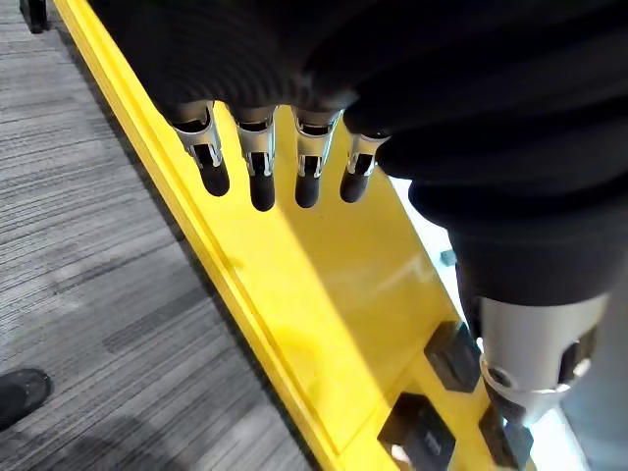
Is pixel (x=70, y=285) nearer to the camera than pixel (x=113, y=23), or the other way round? Answer in a sentence.
=> It's pixel (x=113, y=23).
how far away is pixel (x=90, y=123) from the camera in this shot
No need to be exact. Tell me briefly.
=> Somewhere near 55 cm.
Compare the depth of pixel (x=481, y=103) and pixel (x=39, y=90). Which is farther? Answer in a sentence.
=> Pixel (x=39, y=90) is further away.
Depth estimate for pixel (x=508, y=345), please. No need to be exact. Tell me briefly.
=> Somewhere near 15 cm.
Checking: how far is pixel (x=113, y=23) from pixel (x=39, y=90)? No need to be exact. Tell me briefly.
=> Around 69 cm.
Is distance camera to pixel (x=500, y=346) smaller than 30 cm?
=> yes
Please estimate how far pixel (x=90, y=123) lies from pixel (x=500, y=346). No need to be exact. Tell me briefly.
=> 72 cm or so.
